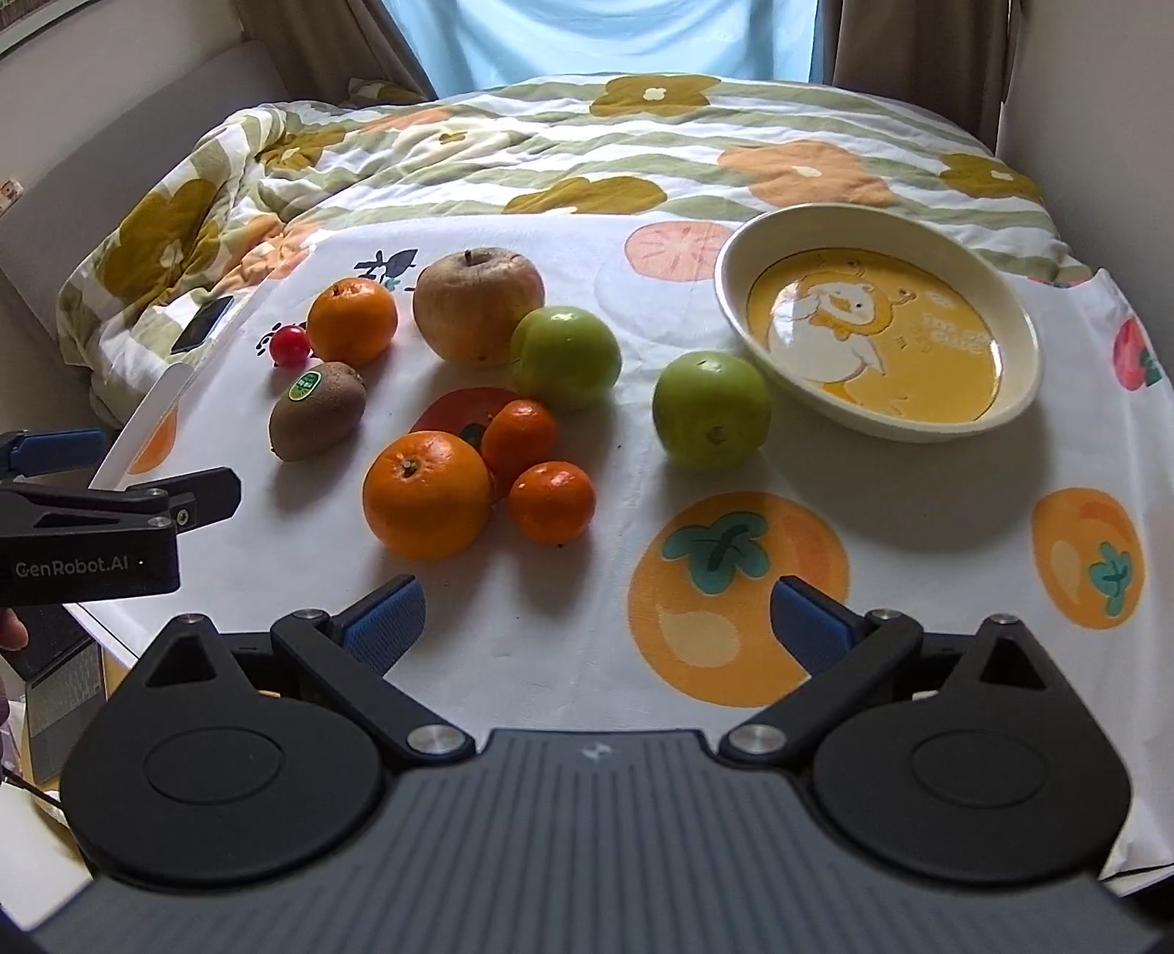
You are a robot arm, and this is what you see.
Q: To centre the empty oval duck-print dish near <877, 320> in the shot, which way should the camera pan, left or right?
A: Right.
Q: Which vertical edge of the frame is the closest one to the empty oval duck-print dish near <877, 320>, left or right?
A: Right.
